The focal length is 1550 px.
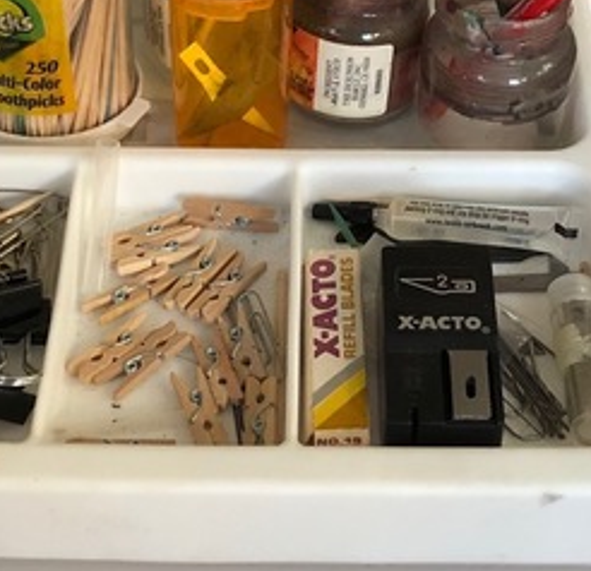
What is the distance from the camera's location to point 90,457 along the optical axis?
0.55 meters

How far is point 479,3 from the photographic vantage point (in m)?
0.66

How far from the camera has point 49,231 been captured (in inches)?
26.2

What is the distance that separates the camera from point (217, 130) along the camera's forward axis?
68 centimetres

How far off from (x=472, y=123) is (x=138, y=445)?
21cm

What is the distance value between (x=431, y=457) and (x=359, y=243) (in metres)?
0.13

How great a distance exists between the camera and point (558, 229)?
0.65 m

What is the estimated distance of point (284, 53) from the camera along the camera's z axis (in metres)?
0.67

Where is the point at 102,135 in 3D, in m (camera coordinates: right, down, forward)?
(-0.08, -0.07, 0.67)

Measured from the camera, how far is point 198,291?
64cm

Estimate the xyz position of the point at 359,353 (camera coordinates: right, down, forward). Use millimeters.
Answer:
(25, 26, 600)

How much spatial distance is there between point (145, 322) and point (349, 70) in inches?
5.5

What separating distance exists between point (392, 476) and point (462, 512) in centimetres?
3

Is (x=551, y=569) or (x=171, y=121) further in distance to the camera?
(x=171, y=121)

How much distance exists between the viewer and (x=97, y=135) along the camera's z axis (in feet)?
2.20

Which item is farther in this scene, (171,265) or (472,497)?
(171,265)

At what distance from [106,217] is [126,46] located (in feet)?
0.25

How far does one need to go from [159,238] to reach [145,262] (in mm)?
15

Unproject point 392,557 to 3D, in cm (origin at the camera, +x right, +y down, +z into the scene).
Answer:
(3, 10, 56)

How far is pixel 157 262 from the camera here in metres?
0.64
